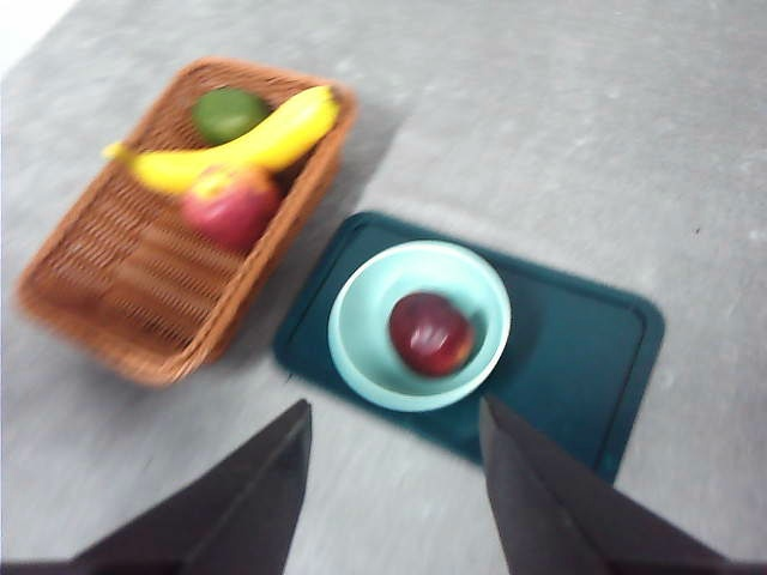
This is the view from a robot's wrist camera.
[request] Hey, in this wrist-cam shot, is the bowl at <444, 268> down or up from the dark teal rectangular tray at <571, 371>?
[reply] up
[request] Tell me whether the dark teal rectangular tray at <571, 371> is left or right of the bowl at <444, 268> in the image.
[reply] right
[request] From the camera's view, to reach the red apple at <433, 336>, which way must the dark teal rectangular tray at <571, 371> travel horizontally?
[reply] left
